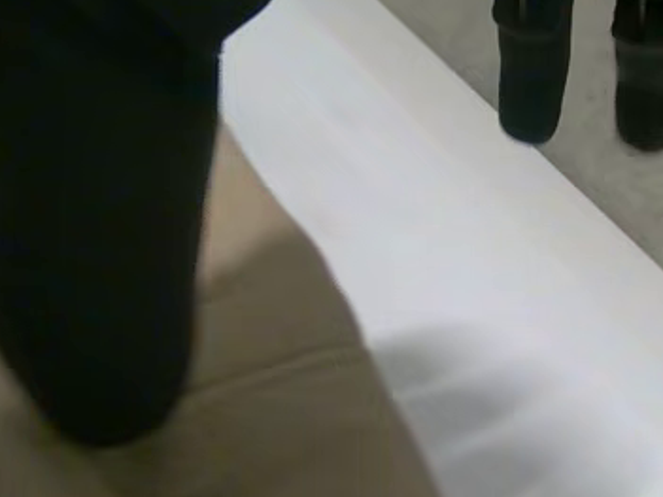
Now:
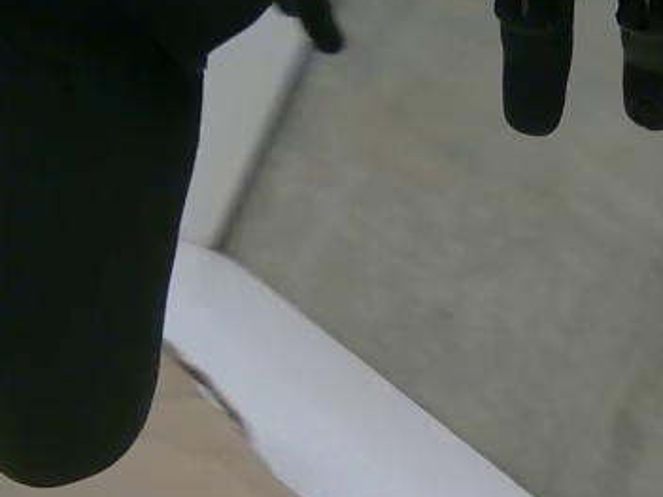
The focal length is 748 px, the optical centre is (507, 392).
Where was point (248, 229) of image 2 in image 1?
out of view
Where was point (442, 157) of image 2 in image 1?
out of view
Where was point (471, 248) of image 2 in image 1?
out of view
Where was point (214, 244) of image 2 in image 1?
out of view
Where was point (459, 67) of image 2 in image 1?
out of view
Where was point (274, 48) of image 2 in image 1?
out of view
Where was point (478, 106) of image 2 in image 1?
out of view
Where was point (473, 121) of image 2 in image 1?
out of view
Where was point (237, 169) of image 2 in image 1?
out of view
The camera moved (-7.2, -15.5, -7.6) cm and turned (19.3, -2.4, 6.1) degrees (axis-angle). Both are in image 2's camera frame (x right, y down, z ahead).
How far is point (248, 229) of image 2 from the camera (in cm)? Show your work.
In image 1: out of view, so can't triangulate
Depth by eye ~ 96.1 cm
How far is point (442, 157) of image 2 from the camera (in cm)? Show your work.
In image 1: out of view, so can't triangulate
Depth by eye ~ 81.8 cm
